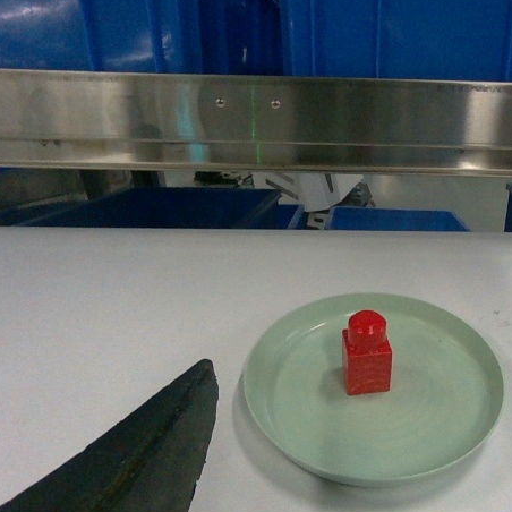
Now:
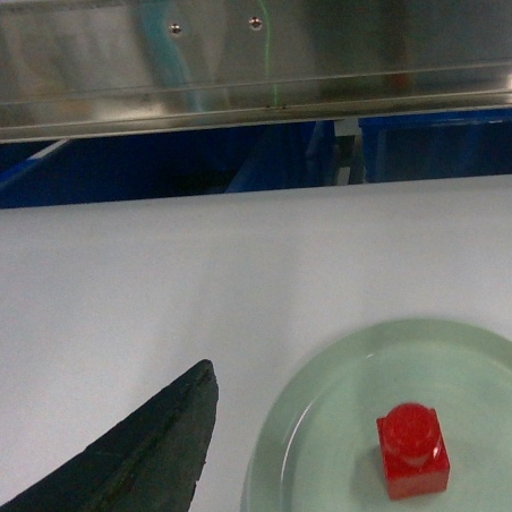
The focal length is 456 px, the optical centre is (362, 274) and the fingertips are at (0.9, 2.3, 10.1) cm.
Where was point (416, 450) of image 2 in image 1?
[370, 337]
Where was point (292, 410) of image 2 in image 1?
[276, 344]
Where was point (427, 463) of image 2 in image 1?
[378, 347]
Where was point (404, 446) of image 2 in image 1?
[362, 334]
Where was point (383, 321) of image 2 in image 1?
[348, 293]
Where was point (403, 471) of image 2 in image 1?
[360, 356]
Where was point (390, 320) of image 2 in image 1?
[352, 292]
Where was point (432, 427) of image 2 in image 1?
[382, 326]
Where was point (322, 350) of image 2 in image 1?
[300, 307]
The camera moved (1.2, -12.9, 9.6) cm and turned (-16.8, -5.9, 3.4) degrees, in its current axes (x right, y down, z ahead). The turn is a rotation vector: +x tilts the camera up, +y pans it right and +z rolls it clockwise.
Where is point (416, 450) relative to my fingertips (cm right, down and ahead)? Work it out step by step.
Match in image 1: (370, 337)
Lens distortion: small
Corrected for the turn = (370, 337) rotated by (16.8, 5.9, -3.4) degrees = (417, 200)
Shift in y = 200 - 450 = -250 px
Pixels from centre = 200 - 274 = -74 px
Depth = (focal length * move down - pixels from centre * move ahead) / shift = (456 * (-12.9) - (-74) * 9.6) / (-250) = (-5882.4 - (-710.4)) / (-250) = -5172 / (-250) = 20.7 cm
Right of the camera = (x - centre x) * depth / focal length = (416 - 362) * 20.7 / 456 = 2.5 cm
Down from the camera = (y - centre y) * depth / focal length = (450 - 274) * 20.7 / 456 = 8.0 cm
Offset = (right, down, depth) - fingertips = (2.5, 8.0, 20.7) - (0.9, 2.3, 10.1) = (1.6, 5.7, 10.6) cm
If I closed now, would that point be between the fingertips? no
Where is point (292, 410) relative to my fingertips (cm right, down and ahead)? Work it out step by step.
Match in image 1: (276, 344)
Lens distortion: small
Corrected for the turn = (276, 344) rotated by (16.8, 5.9, -3.4) degrees = (325, 213)
Shift in y = 213 - 410 = -197 px
Pixels from centre = 213 - 274 = -61 px
Depth = (focal length * move down - pixels from centre * move ahead) / shift = (456 * (-12.9) - (-61) * 9.6) / (-197) = (-5882.4 - (-585.6)) / (-197) = -5296.8 / (-197) = 26.9 cm
Right of the camera = (x - centre x) * depth / focal length = (292 - 362) * 26.9 / 456 = -4.1 cm
Down from the camera = (y - centre y) * depth / focal length = (410 - 274) * 26.9 / 456 = 8.0 cm
Offset = (right, down, depth) - fingertips = (-4.1, 8.0, 26.9) - (0.9, 2.3, 10.1) = (-5.0, 5.7, 16.8) cm
If I closed now, would that point be between the fingertips? no
